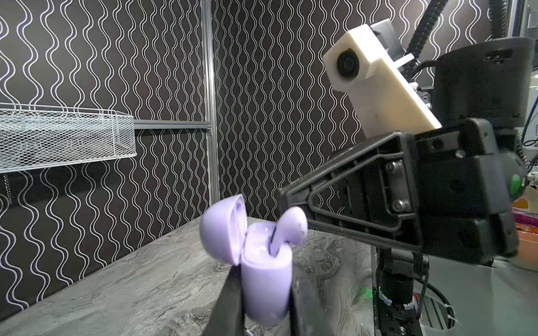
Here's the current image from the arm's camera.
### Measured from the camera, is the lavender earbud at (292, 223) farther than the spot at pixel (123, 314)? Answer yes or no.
no

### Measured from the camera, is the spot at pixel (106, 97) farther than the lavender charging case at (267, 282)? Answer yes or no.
yes

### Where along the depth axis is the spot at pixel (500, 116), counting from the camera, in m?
approximately 0.144 metres

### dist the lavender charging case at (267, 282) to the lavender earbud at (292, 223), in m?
approximately 0.022 metres

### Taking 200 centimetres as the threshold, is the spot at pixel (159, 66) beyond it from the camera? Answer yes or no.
no

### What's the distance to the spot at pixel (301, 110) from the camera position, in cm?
approximately 79.5 centimetres

